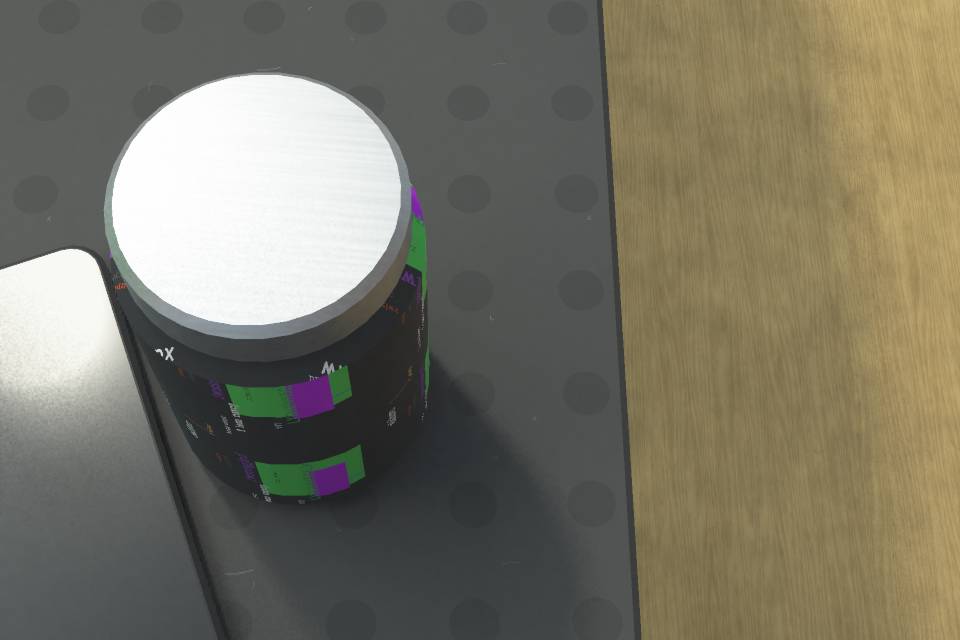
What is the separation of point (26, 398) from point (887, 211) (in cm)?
119.5

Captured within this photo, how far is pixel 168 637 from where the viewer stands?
0.34 m

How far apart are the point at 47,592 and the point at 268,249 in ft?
0.40

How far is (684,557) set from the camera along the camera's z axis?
1272 millimetres

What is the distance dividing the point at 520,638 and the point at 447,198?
0.12 meters

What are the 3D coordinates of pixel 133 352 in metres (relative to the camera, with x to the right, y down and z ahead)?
(-0.091, 0.009, 0.370)

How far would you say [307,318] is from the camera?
269 millimetres

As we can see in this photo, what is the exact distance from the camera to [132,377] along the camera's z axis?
0.36m

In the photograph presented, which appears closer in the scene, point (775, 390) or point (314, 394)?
point (314, 394)

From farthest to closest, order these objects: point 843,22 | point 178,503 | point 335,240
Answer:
point 843,22
point 178,503
point 335,240

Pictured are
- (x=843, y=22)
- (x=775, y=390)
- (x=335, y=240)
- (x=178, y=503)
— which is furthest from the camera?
(x=843, y=22)

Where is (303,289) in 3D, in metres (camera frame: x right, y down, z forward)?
(-0.034, -0.006, 0.271)

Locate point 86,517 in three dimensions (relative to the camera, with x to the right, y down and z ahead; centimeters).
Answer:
(-9.7, 4.9, 35.0)

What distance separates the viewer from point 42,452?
1.169 feet

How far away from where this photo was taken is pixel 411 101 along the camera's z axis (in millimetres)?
412

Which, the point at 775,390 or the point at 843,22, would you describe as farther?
the point at 843,22

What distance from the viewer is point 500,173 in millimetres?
403

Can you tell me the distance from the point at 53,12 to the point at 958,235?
1164 mm

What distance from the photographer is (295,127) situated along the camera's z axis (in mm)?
286

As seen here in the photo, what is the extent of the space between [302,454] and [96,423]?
0.227ft

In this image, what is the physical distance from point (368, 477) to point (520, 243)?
3.27 inches

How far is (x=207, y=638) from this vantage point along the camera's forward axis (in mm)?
338
